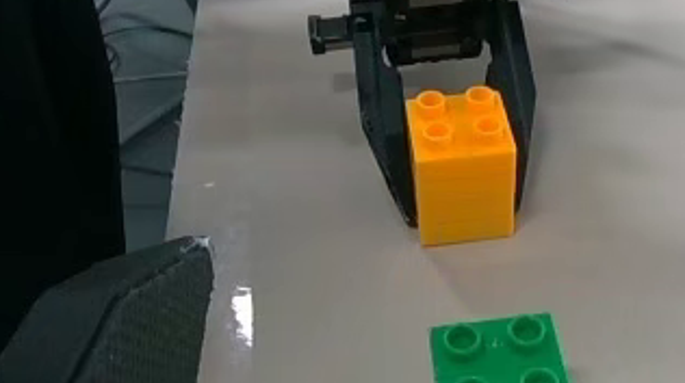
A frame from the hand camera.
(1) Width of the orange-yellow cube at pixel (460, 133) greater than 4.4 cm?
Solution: no
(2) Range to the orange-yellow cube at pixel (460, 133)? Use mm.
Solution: 256
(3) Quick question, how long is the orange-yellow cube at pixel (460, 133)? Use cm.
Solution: 4.5
